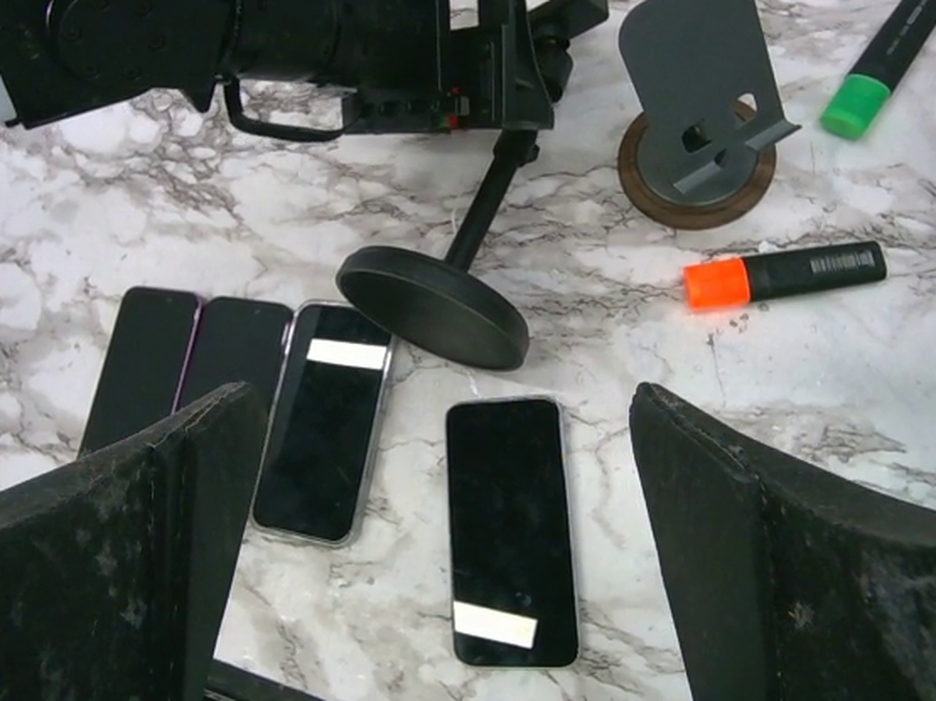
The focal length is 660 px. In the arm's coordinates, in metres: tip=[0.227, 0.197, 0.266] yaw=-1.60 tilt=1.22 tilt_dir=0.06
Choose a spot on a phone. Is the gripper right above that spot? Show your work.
Phone: at (510, 546)
Spot straight below the gripper: (573, 491)
Offset right in the image ~ -0.036 m
Offset up in the image ~ -0.030 m
Image right, in the arm's axes = (cos(yaw), sin(yaw)) = (cos(-1.60), sin(-1.60)) = (-0.029, -1.000)
Image up, in the arm's axes = (-sin(yaw), cos(yaw)) = (1.000, -0.029)
Move = offset right * image right + offset up * image up = -0.036 * (-0.029, -1.000) + (-0.030) * (1.000, -0.029) = (-0.029, 0.037) m
Goal = tip + move = (0.227, 0.197) + (-0.029, 0.037) = (0.198, 0.234) m
Length of the move = sqrt((-0.029)**2 + 0.037**2) = 0.047 m
Lined up (within 0.02 m)? 0.047 >= 0.02, so no
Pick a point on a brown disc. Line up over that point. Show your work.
Brown disc: at (687, 218)
Spot straight below the gripper: (573, 491)
Offset right in the image ~ 0.080 m
Offset up in the image ~ 0.156 m
Image right, in the arm's axes = (cos(yaw), sin(yaw)) = (cos(-1.60), sin(-1.60)) = (-0.029, -1.000)
Image up, in the arm's axes = (-sin(yaw), cos(yaw)) = (1.000, -0.029)
Move = offset right * image right + offset up * image up = 0.080 * (-0.029, -1.000) + 0.156 * (1.000, -0.029) = (0.154, -0.085) m
Goal = tip + move = (0.227, 0.197) + (0.154, -0.085) = (0.381, 0.112) m
Length of the move = sqrt(0.154**2 + (-0.085)**2) = 0.176 m
Lined up before the move (within 0.02 m)? 0.176 >= 0.02, so no
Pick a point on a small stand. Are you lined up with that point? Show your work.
Small stand: at (697, 152)
Spot straight below the gripper: (573, 491)
Offset right in the image ~ 0.084 m
Offset up in the image ~ 0.167 m
Image right, in the arm's axes = (cos(yaw), sin(yaw)) = (cos(-1.60), sin(-1.60)) = (-0.029, -1.000)
Image up, in the arm's axes = (-sin(yaw), cos(yaw)) = (1.000, -0.029)
Move = offset right * image right + offset up * image up = 0.084 * (-0.029, -1.000) + 0.167 * (1.000, -0.029) = (0.165, -0.089) m
Goal = tip + move = (0.227, 0.197) + (0.165, -0.089) = (0.392, 0.108) m
Length of the move = sqrt(0.165**2 + (-0.089)**2) = 0.187 m
Lined up (within 0.02 m)? 0.187 >= 0.02, so no
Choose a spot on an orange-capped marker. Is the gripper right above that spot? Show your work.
Orange-capped marker: at (736, 282)
Spot straight below the gripper: (573, 491)
Offset right in the image ~ 0.101 m
Offset up in the image ~ 0.109 m
Image right, in the arm's axes = (cos(yaw), sin(yaw)) = (cos(-1.60), sin(-1.60)) = (-0.029, -1.000)
Image up, in the arm's axes = (-sin(yaw), cos(yaw)) = (1.000, -0.029)
Move = offset right * image right + offset up * image up = 0.101 * (-0.029, -1.000) + 0.109 * (1.000, -0.029) = (0.106, -0.104) m
Goal = tip + move = (0.227, 0.197) + (0.106, -0.104) = (0.333, 0.093) m
Length of the move = sqrt(0.106**2 + (-0.104)**2) = 0.148 m
Lined up (within 0.02 m)? 0.148 >= 0.02, so no
